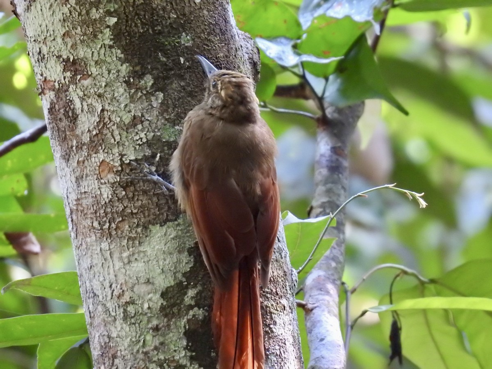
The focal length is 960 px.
Please report the distance between the lens and the thin branch at [347, 201]. Give it in inches.
~21.5 inches

